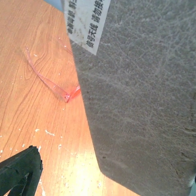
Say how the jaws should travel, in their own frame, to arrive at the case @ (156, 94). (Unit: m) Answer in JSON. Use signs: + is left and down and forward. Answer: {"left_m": -0.018, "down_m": -0.043, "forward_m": -0.005}
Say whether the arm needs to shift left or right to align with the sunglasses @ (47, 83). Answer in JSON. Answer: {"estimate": "left"}
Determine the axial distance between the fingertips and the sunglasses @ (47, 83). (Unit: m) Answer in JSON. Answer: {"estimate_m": 0.269}
